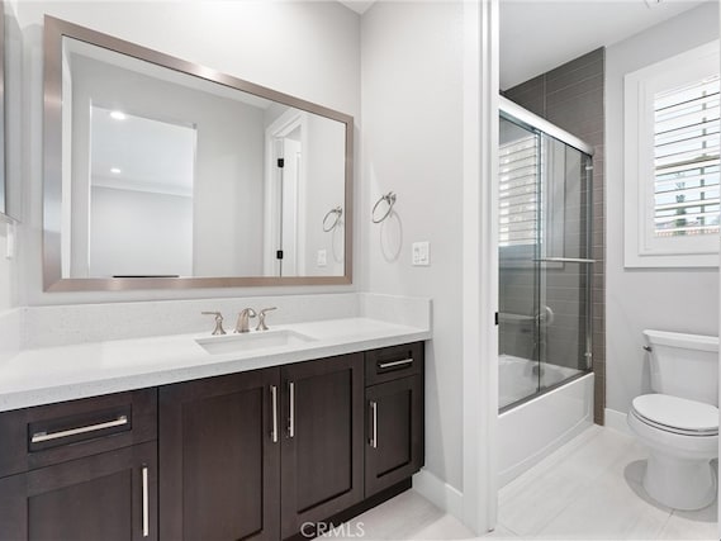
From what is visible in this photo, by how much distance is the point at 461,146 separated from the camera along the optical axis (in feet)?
5.26

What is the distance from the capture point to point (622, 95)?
96.0 inches

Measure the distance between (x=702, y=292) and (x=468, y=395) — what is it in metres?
1.68

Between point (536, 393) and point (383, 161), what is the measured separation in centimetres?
166

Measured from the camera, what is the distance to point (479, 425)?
1.53m

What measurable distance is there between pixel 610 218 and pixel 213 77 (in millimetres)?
2620

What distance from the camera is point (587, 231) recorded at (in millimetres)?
2620

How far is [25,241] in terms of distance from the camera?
1.27m

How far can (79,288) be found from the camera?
4.47 ft

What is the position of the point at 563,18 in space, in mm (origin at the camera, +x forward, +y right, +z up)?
(2250, 1264, 1574)

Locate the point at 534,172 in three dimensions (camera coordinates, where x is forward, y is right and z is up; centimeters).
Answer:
(242, 117, 66)

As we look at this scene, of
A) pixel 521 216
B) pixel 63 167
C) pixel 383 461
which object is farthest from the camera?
pixel 521 216

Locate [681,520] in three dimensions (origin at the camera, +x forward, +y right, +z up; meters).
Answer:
(1.59, 1.41, -1.10)

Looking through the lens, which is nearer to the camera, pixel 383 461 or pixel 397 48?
pixel 383 461

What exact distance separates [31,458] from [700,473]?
2584 mm

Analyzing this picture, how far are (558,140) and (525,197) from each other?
457mm

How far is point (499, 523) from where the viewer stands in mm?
1581

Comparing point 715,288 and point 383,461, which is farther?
point 715,288

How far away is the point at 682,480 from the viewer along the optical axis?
1.68m

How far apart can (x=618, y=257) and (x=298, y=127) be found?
2.27 meters

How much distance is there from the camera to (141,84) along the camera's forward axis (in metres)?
1.52

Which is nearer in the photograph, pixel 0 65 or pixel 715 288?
pixel 0 65

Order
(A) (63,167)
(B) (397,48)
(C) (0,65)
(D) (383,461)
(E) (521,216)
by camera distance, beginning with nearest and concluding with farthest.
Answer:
1. (C) (0,65)
2. (A) (63,167)
3. (D) (383,461)
4. (B) (397,48)
5. (E) (521,216)
